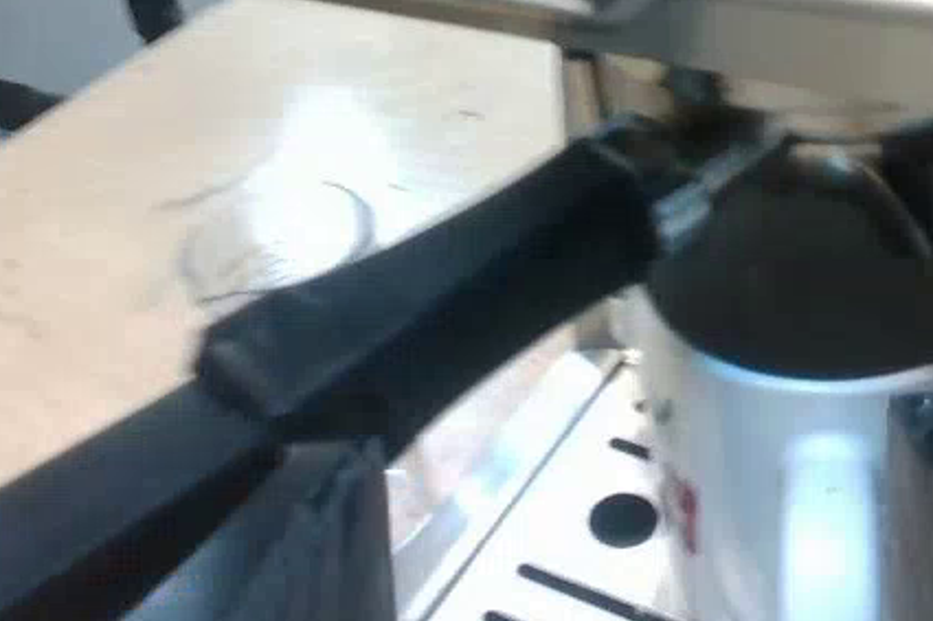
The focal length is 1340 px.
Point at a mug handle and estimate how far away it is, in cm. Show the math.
Pixel: (830, 497)
Edges: (780, 574), (876, 576)
Apparent span = sqrt((876 - 780)**2 + (576 - 574)**2) = 96 px
Actual span ~ 1.6 cm
Distance from the camera = focal length * actual span / apparent span = 1340 * 1.6 / 96 = 22.3 cm
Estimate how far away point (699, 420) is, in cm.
25.7
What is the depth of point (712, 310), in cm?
26.0
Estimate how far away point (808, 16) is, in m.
0.17
